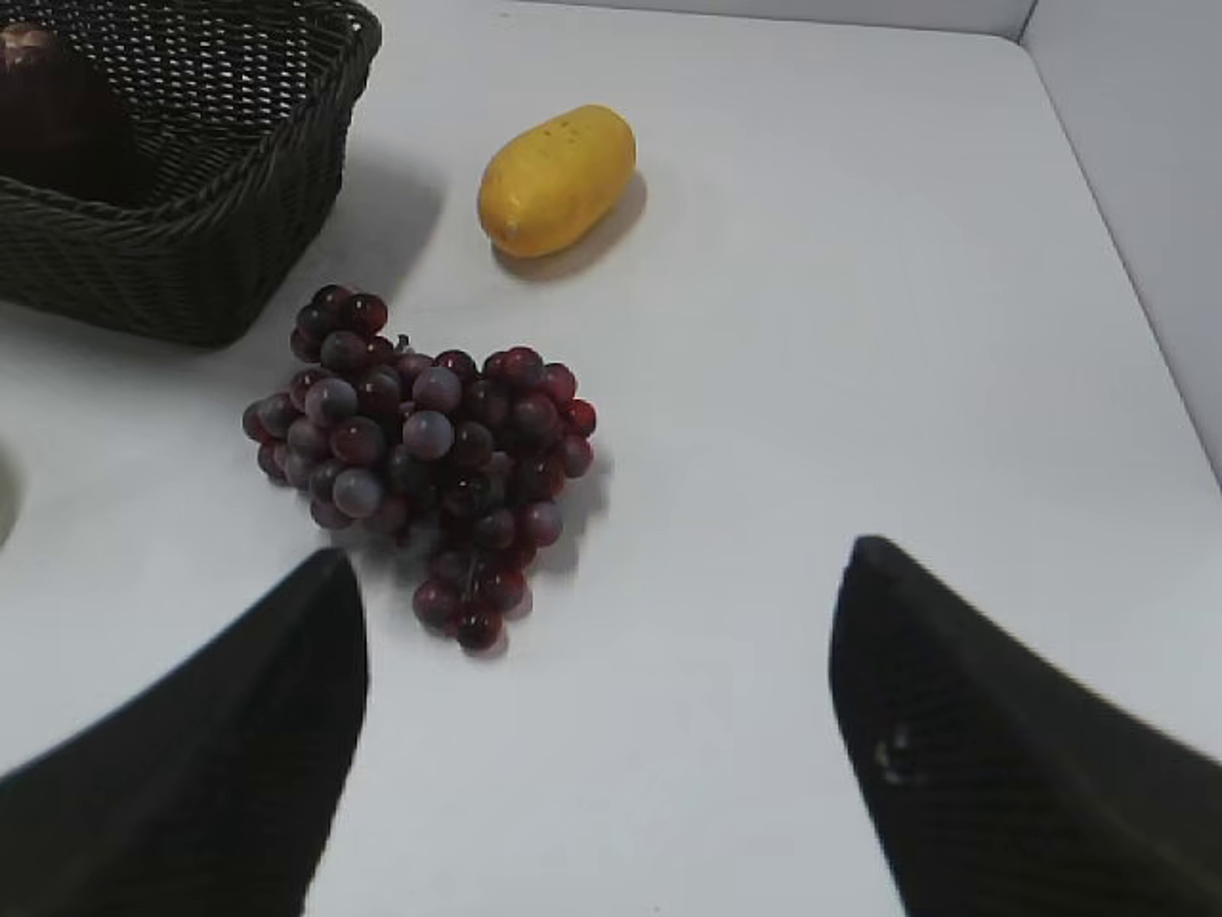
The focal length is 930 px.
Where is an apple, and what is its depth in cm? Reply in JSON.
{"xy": [60, 117], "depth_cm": 44.0}
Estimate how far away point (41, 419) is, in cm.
43.4
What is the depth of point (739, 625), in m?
0.376
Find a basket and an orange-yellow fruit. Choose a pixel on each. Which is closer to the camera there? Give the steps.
Basket: at (210, 268), depth: about 40.9 cm
Orange-yellow fruit: at (554, 182), depth: about 48.2 cm
Compare the depths: 40.9 < 48.2
Closer to the camera: basket
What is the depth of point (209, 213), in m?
0.378
